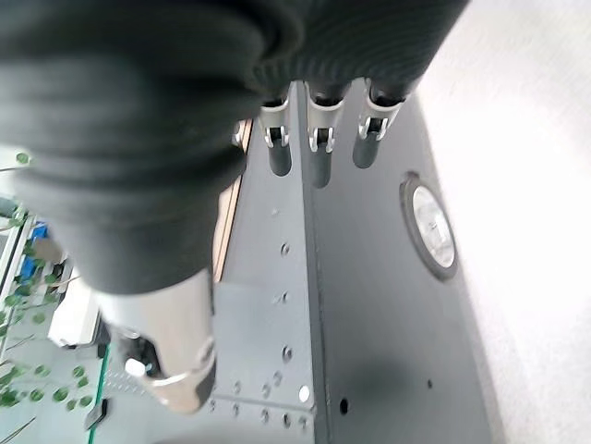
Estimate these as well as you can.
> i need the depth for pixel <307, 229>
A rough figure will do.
0.27 m
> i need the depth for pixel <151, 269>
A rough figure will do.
0.07 m
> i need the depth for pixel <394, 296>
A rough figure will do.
0.35 m
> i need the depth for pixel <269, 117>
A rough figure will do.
0.14 m
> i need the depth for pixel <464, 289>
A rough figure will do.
0.58 m
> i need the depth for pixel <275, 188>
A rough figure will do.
0.32 m
